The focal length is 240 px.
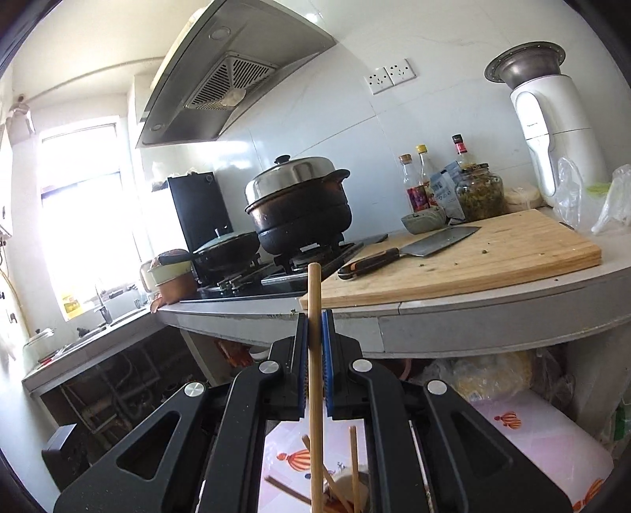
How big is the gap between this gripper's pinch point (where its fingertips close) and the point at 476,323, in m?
0.21

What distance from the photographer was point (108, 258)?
52.24 inches

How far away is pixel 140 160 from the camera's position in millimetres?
1278

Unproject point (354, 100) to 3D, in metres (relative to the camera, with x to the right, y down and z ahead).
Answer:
(0.152, -0.580, 0.732)

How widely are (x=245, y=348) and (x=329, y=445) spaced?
0.78m

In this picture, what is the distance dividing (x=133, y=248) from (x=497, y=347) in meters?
2.08

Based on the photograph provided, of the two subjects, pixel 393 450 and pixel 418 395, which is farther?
pixel 418 395

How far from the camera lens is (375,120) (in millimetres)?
719

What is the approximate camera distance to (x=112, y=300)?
1.23 metres

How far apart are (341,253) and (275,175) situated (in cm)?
26.8

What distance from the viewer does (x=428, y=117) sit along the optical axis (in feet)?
2.01

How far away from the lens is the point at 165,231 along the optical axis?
1.36 m

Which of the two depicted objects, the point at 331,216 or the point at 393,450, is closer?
the point at 393,450

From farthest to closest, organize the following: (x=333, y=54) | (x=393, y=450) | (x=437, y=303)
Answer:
(x=333, y=54), (x=437, y=303), (x=393, y=450)

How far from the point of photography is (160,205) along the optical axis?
4.315 ft

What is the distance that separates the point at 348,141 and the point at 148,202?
145.3 cm

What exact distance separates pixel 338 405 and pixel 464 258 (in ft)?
1.00

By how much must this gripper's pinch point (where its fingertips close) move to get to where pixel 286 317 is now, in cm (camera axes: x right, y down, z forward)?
(-4.5, 6.0, 27.2)

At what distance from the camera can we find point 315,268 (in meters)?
0.14

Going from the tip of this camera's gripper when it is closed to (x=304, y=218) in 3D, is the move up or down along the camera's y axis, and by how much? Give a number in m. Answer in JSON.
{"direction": "up", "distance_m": 0.136}

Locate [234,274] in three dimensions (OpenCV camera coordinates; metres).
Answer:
(-0.299, 0.052, 0.894)

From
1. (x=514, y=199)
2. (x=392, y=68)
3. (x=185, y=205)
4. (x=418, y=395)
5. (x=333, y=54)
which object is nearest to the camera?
(x=418, y=395)

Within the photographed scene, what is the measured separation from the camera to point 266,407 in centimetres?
6.7

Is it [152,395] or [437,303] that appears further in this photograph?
[152,395]

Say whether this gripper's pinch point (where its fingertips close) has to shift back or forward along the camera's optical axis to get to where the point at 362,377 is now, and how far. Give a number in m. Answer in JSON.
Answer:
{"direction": "back", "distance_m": 0.056}

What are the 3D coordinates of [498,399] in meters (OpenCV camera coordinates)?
(0.370, 0.277, 0.315)

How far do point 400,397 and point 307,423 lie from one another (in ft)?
1.75
